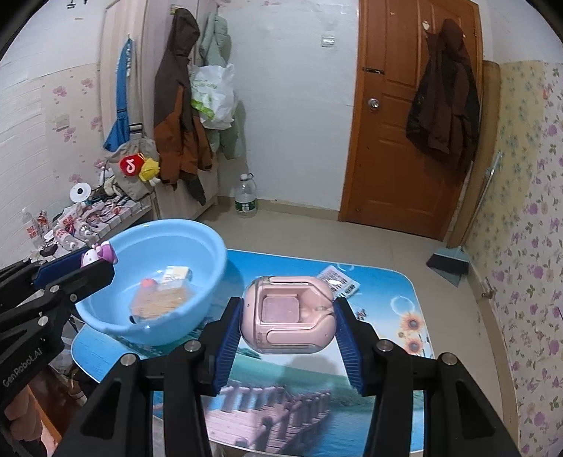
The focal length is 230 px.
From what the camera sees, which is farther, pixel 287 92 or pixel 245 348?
pixel 287 92

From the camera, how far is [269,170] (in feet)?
5.59

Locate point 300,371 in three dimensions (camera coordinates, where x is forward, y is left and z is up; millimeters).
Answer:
(260, -25, -191)

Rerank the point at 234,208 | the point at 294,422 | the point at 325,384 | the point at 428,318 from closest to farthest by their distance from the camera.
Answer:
the point at 294,422 → the point at 325,384 → the point at 428,318 → the point at 234,208

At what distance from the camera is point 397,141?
132.1 centimetres

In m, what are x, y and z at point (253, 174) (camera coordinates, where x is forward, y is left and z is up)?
(1.756, 0.220, 0.428)

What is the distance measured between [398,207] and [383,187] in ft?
0.67

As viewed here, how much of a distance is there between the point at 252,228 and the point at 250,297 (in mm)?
1551

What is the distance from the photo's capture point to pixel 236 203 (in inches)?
67.36

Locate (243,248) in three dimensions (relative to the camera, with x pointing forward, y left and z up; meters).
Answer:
(1.449, 0.247, -0.127)

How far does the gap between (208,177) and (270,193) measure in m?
0.51

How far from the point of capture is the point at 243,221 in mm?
1721

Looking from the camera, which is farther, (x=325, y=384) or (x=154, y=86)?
(x=154, y=86)

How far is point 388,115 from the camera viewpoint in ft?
4.12

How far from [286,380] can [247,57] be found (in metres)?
1.77

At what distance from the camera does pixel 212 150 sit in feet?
4.26

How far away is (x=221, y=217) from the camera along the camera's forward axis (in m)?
1.77

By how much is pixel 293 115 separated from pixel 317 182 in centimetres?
53.0

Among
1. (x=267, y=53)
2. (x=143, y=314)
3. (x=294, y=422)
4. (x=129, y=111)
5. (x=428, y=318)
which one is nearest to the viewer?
(x=294, y=422)

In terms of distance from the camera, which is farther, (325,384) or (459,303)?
(459,303)

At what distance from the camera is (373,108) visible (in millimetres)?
1261

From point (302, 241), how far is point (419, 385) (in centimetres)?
147.0

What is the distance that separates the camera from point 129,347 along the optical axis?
26.0cm
